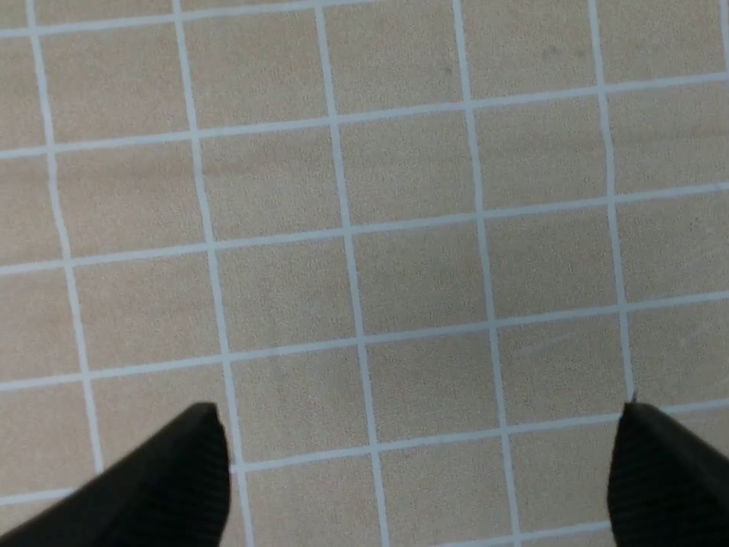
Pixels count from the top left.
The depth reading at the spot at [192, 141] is 0.241 m.
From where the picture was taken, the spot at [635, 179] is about 0.242 m away.
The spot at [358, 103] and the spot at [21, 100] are 0.113 m apart.
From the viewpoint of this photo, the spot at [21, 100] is 0.240 m away.
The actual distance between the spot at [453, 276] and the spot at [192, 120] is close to 0.105 m.
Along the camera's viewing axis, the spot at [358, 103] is 0.240 m out.
